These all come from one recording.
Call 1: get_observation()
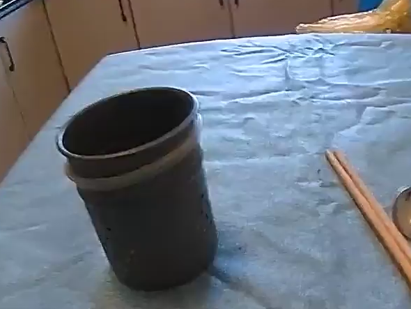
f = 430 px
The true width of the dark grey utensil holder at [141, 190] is 0.070 m.
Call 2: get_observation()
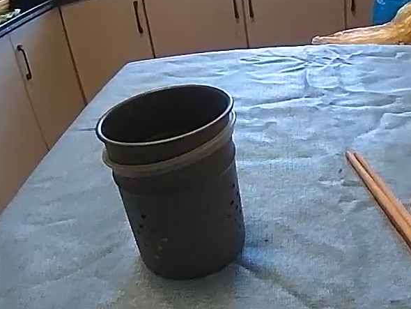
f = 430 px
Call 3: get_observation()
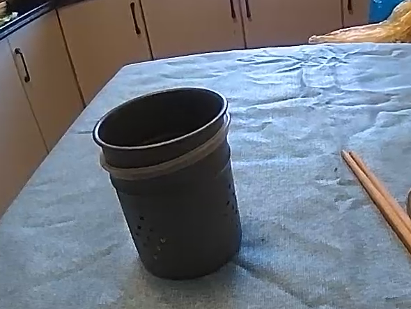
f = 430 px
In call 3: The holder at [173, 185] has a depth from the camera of 0.228 m.
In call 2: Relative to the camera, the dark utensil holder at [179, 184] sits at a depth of 0.225 m.
